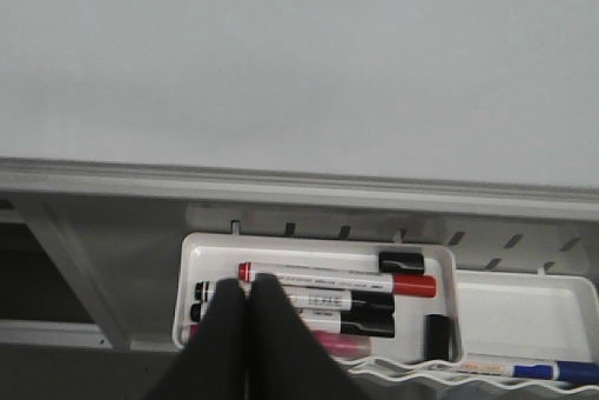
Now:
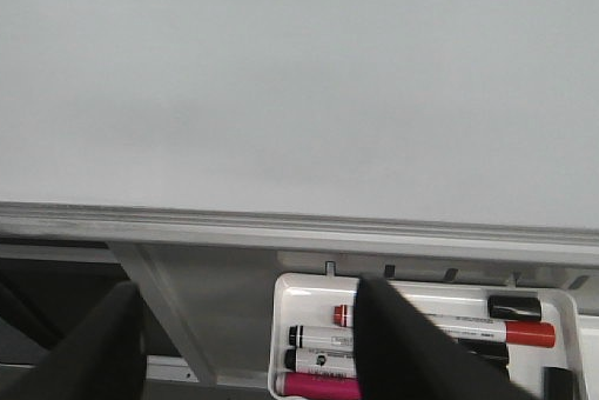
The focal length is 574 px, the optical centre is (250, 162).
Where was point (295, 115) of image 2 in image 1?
[193, 70]
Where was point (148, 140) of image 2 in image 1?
[49, 91]
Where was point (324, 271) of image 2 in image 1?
[230, 230]
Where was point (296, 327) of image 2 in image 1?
[202, 283]
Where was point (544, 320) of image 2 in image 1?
[427, 273]
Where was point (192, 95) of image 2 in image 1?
[92, 47]
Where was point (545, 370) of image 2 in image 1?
[426, 317]
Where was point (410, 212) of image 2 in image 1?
[300, 165]
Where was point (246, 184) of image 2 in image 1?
[146, 136]
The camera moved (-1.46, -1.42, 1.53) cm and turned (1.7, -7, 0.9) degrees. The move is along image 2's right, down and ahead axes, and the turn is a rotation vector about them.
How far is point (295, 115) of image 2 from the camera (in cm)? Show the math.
Match in image 1: (193, 70)
Lens distortion: small
With the camera's turn undone = (193, 70) rotated by (-1.7, 7, -0.9) degrees = (262, 88)
Shift in x = 262 - 295 = -33 px
Pixels from centre = 262 - 250 = 12 px
Depth = (focal length * move right - pixels from centre * move ahead) / shift = (574 * (-1.46) - 12 * 1.53) / (-33) = (-838.04 - 18.36) / (-33) = -856.4 / (-33) = 26.0 cm
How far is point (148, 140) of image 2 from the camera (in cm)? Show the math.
Match in image 1: (49, 91)
Lens distortion: small
With the camera's turn undone = (49, 91) rotated by (-1.7, 7, -0.9) degrees = (124, 113)
Shift in y = 113 - 140 = -27 px
Pixels from centre = 113 - 162 = -49 px
Depth = (focal length * move down - pixels from centre * move ahead) / shift = (574 * (-1.42) - (-49) * 1.53) / (-27) = (-815.08 - (-74.97)) / (-27) = -740.11 / (-27) = 27.4 cm
